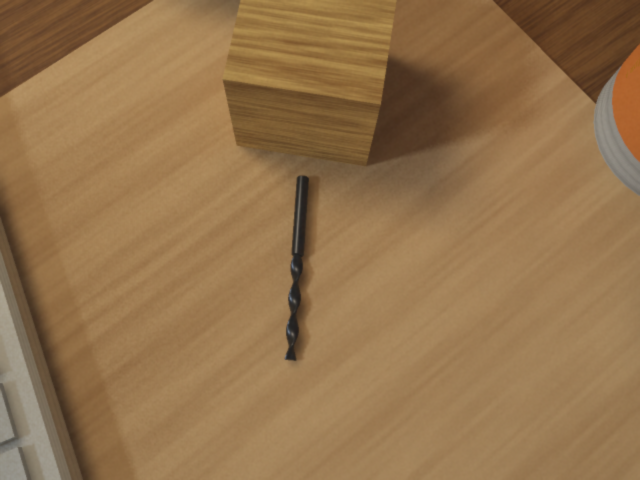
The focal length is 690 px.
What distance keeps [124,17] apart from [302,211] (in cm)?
10.0

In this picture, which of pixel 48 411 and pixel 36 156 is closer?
pixel 48 411

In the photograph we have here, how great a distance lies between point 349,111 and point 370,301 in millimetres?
62

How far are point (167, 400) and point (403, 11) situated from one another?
15.9 centimetres

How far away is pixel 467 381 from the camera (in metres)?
0.21

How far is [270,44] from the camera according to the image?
0.641 feet

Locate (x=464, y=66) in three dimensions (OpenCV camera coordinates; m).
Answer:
(0.052, -0.062, 0.246)

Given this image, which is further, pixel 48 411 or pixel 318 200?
pixel 318 200

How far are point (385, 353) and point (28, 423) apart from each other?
106mm

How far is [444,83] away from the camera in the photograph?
244 mm

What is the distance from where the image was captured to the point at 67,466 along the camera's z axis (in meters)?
0.19

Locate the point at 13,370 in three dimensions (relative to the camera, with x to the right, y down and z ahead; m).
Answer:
(-0.088, 0.038, 0.198)

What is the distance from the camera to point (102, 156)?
0.761 feet

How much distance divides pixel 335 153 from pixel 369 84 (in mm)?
39

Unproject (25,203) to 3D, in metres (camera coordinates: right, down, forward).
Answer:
(-0.097, -0.012, 0.227)

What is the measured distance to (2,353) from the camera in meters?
0.20

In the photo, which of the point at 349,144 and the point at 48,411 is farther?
the point at 349,144

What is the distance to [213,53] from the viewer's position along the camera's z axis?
9.62 inches

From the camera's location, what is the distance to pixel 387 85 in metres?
0.24

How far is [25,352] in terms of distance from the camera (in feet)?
0.66

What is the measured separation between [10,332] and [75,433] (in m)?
0.04
